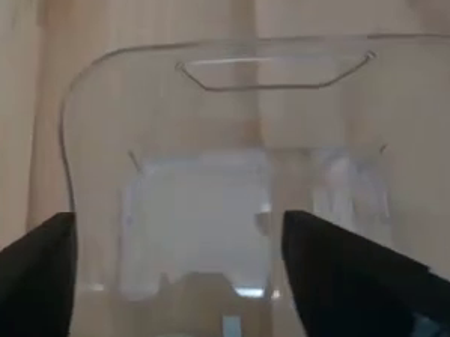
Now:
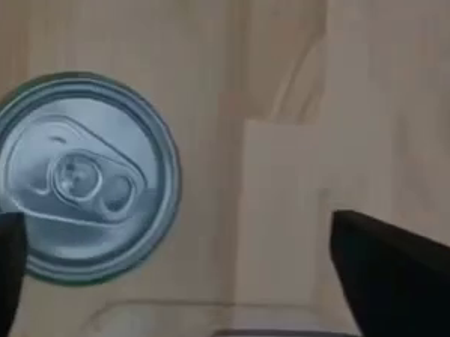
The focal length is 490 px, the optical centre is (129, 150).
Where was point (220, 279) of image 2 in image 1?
[248, 125]
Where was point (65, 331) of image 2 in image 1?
[112, 177]
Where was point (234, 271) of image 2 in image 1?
[261, 118]
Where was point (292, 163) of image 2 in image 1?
[305, 24]
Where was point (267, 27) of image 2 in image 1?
out of view
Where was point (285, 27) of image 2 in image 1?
out of view
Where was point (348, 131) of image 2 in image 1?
out of view
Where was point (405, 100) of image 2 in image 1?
out of view
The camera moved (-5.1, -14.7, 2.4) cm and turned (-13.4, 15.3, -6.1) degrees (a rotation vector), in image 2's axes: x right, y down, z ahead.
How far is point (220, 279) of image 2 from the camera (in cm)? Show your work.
Match in image 1: (248, 125)
Lens distortion: small
Without the rotation = (248, 125) rotated by (13.4, -15.3, 6.1) degrees = (125, 15)
Shift in y = 15 - 279 = -264 px
Pixels from centre = 15 - 150 = -135 px
Depth = (focal length · move down - pixels from centre · move ahead) / shift = (490 · (-14.7) - (-135) · 2.4) / (-264) = (-7203 - (-324)) / (-264) = -6879 / (-264) = 26.1 cm
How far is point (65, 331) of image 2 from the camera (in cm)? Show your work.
Match in image 1: (112, 177)
Lens distortion: small
Without the rotation = (112, 177) rotated by (13.4, -15.3, 6.1) degrees = (-22, 50)
Shift in y = 50 - 331 = -281 px
Pixels from centre = 50 - 150 = -100 px
Depth = (focal length · move down - pixels from centre · move ahead) / shift = (490 · (-14.7) - (-100) · 2.4) / (-281) = (-7203 - (-240)) / (-281) = -6963 / (-281) = 24.8 cm
